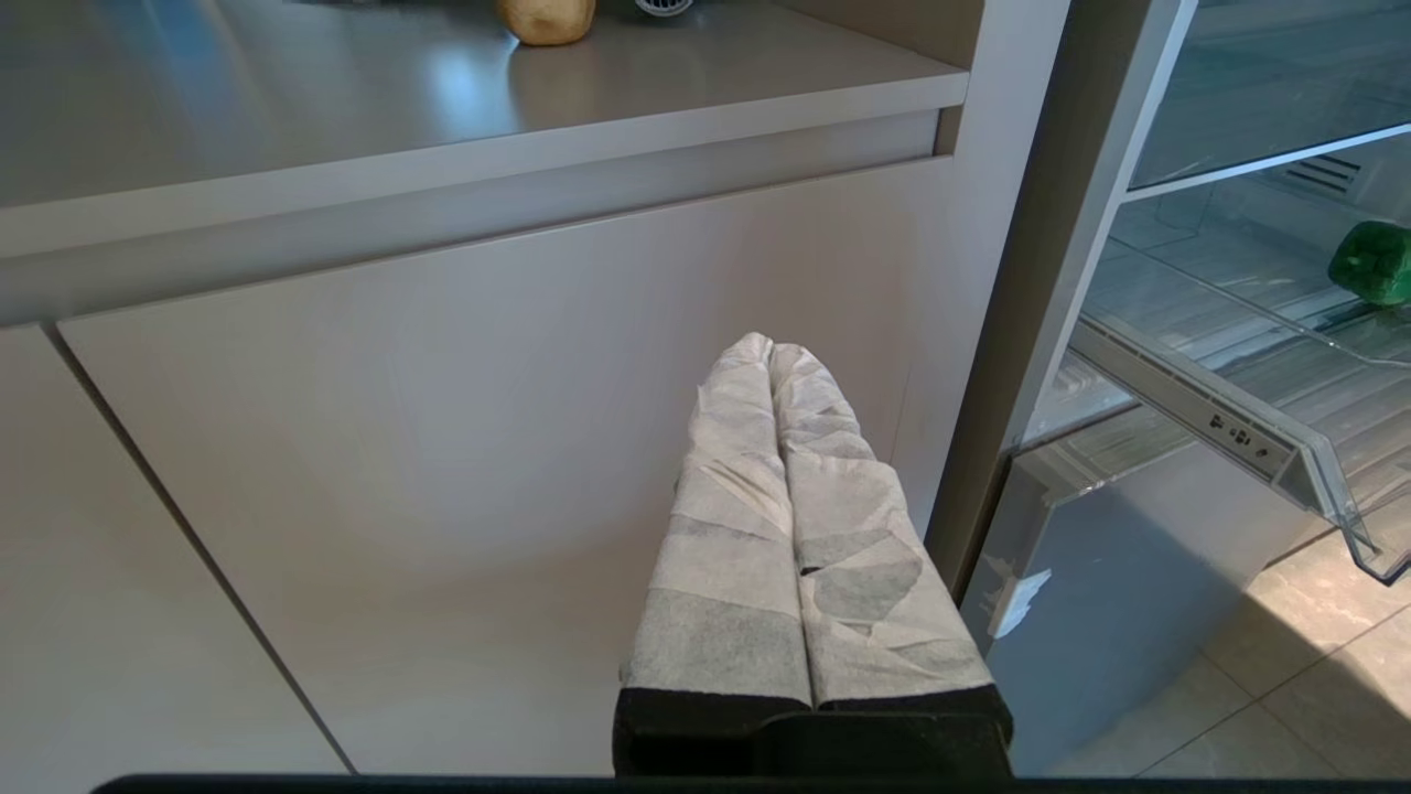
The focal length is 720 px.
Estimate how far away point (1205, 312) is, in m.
0.673
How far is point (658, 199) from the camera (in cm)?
34.7
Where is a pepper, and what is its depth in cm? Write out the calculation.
Pixel: (1374, 264)
Endpoints: (1369, 220), (1369, 304)
Size in pixels = 304 - 220 = 84 px
True size ≈ 8.6 cm
Depth = focal length × true size / size in pixels = 720 × 8.6 / 84 = 73.7 cm
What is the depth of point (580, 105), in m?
0.326
